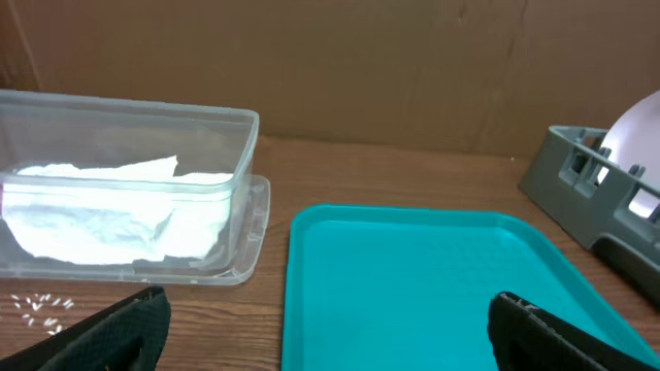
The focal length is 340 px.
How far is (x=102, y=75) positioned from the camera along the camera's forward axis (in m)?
0.548

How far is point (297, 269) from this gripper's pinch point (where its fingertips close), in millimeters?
234

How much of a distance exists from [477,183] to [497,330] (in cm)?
48.4

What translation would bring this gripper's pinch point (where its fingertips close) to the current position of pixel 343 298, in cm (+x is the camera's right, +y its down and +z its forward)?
(1.3, 6.8, 21.0)

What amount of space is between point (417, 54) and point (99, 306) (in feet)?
1.733

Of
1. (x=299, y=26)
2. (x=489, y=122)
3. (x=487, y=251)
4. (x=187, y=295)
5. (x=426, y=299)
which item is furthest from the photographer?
(x=489, y=122)

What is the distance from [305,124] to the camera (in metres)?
0.599

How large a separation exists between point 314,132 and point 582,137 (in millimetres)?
429

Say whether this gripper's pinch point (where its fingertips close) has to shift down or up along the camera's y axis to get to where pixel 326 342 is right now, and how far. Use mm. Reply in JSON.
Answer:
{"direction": "down", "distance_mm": 90}

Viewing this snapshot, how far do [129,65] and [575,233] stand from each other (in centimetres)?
70.4

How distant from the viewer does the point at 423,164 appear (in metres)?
0.573

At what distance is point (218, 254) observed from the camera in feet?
1.057

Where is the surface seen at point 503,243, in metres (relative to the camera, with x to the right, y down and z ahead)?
(0.208, 0.069, 0.402)

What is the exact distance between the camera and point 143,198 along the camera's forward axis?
0.264 m

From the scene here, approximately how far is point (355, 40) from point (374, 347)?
44.4 centimetres

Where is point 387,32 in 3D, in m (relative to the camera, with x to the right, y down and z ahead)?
(0.088, -0.242, 0.522)

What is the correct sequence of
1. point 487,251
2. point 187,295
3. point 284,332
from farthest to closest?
1. point 487,251
2. point 187,295
3. point 284,332

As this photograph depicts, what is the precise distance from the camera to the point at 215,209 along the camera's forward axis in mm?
283

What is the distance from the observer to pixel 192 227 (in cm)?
31.2

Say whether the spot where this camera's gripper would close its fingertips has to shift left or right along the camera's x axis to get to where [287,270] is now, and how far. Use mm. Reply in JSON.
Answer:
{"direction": "left", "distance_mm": 40}

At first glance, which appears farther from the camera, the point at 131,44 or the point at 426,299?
the point at 131,44

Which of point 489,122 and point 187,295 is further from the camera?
point 489,122

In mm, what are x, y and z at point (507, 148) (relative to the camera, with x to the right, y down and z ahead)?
(340, -73, 641)

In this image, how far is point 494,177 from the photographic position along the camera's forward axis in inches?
22.06

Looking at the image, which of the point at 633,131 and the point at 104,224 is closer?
the point at 104,224

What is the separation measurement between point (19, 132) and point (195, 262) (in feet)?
0.998

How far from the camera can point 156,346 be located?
8.9 cm
